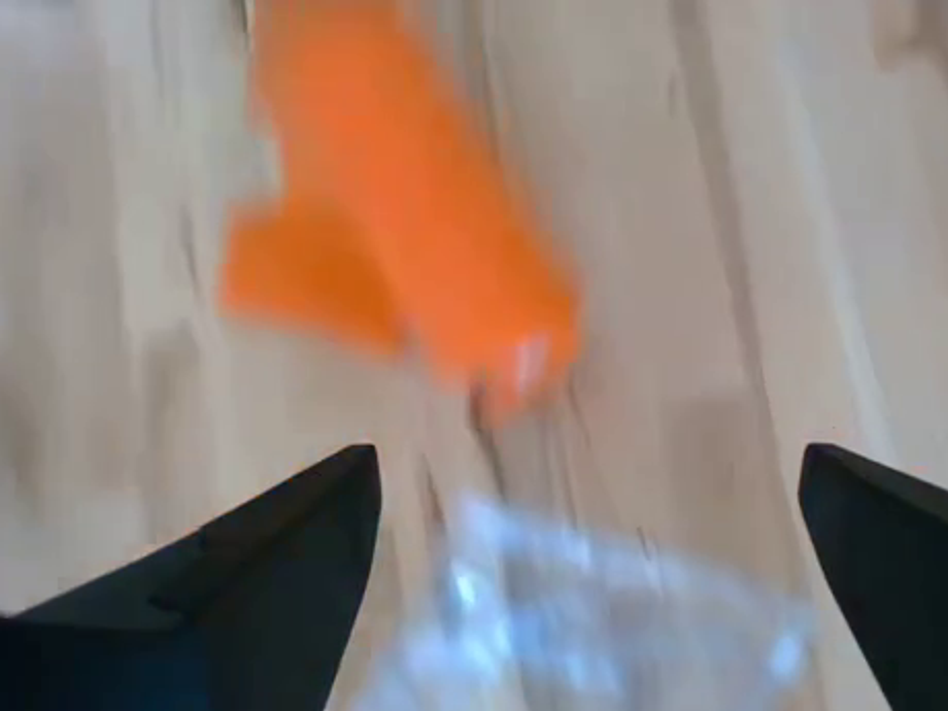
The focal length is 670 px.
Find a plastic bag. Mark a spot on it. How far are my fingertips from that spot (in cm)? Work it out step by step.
Where the fingertips would meet: at (599, 481), depth ≈ 10.9 cm
Plastic bag: at (588, 639), depth ≈ 29.6 cm
Ahead = object depth - fingertip depth = 29.6 - 10.9 = 18.7 cm
Right of the fingertips ≈ 1.3 cm
Down from the fingertips ≈ 10.3 cm
Distance = sqrt(ahead^2 + right^2 + down^2) = sqrt(18.7^2 + 1.3^2 + 10.3^2) = 21.4 cm
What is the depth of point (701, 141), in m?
0.314
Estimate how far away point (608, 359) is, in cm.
30.9
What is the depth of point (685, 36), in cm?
32.1
